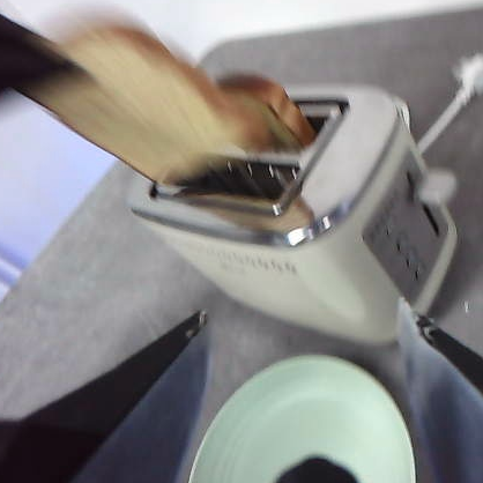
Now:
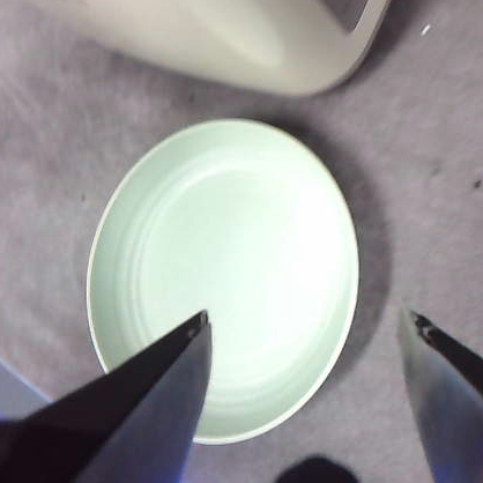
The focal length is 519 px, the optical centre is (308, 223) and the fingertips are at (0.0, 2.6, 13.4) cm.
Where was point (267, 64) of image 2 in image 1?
[355, 320]
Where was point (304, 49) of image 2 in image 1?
[381, 313]
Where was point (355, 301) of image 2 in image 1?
out of view
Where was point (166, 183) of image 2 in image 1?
[263, 403]
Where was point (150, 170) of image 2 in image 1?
[250, 392]
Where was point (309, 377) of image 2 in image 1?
out of view
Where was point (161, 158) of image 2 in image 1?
[260, 383]
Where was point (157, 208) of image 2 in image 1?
[252, 424]
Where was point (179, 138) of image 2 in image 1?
[277, 368]
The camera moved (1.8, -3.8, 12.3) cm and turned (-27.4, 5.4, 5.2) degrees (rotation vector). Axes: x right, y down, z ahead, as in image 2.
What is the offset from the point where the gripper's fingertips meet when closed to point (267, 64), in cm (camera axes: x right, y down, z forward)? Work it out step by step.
Match in image 1: (355, 320)
Lens distortion: small
Without the rotation = (355, 320) rotated by (27.4, -5.4, -5.2) degrees = (303, 64)
Shift in x = 303 - 267 = 36 px
Pixels from centre = 303 - 308 = -5 px
Depth = (focal length * move right - pixels from centre * move ahead) / shift = (519 * 1.8 - (-5) * 12.3) / 36 = (934.2 - (-61.5)) / 36 = 995.7 / 36 = 27.7 cm
Right of the camera = (x - centre x) * depth / focal length = (267 - 308) * 27.7 / 519 = -2.2 cm
Down from the camera = (y - centre y) * depth / focal length = (64 - 223) * 27.7 / 519 = -8.5 cm
Offset = (right, down, depth) - fingertips = (-2.2, -8.5, 27.7) - (0.0, 2.6, 13.4) = (-2.2, -11.1, 14.3) cm
Between the fingers? no
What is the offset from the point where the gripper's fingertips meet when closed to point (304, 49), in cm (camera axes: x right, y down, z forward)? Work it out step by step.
Match in image 1: (381, 313)
Lens distortion: small
Without the rotation = (381, 313) rotated by (27.4, -5.4, -5.2) degrees = (329, 54)
Shift in x = 329 - 304 = 25 px
Pixels from centre = 329 - 308 = 21 px
Depth = (focal length * move right - pixels from centre * move ahead) / shift = (519 * 1.8 - 21 * 12.3) / 25 = (934.2 - 258.3) / 25 = 675.9 / 25 = 27.0 cm
Right of the camera = (x - centre x) * depth / focal length = (304 - 308) * 27.0 / 519 = -0.2 cm
Down from the camera = (y - centre y) * depth / focal length = (49 - 223) * 27.0 / 519 = -9.1 cm
Offset = (right, down, depth) - fingertips = (-0.2, -9.1, 27.0) - (0.0, 2.6, 13.4) = (-0.2, -11.7, 13.6) cm
Between the fingers? no
